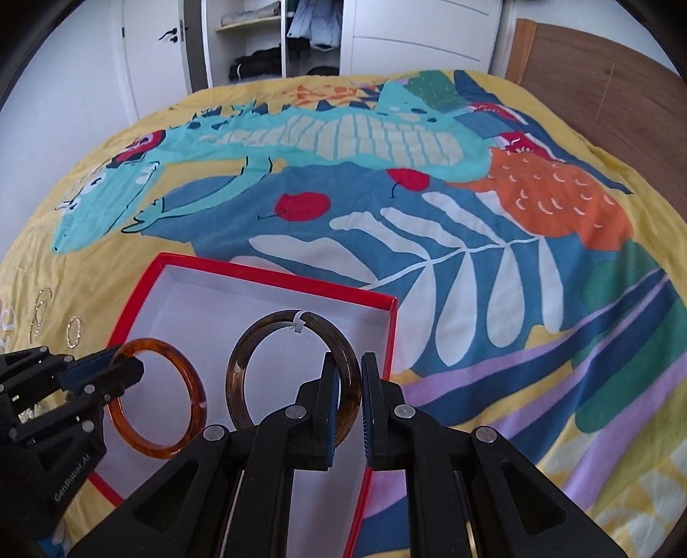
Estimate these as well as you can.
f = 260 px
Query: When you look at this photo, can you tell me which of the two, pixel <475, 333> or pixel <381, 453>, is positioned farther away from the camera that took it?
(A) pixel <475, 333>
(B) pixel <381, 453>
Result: (A) pixel <475, 333>
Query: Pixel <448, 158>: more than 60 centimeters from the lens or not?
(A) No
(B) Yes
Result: (A) No
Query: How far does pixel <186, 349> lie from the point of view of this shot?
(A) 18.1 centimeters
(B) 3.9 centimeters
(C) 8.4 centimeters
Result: (A) 18.1 centimeters
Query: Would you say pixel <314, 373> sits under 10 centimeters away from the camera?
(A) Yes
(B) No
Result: (B) No
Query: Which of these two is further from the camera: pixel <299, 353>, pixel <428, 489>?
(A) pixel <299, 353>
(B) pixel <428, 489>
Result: (A) pixel <299, 353>
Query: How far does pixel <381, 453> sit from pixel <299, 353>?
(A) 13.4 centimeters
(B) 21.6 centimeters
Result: (A) 13.4 centimeters
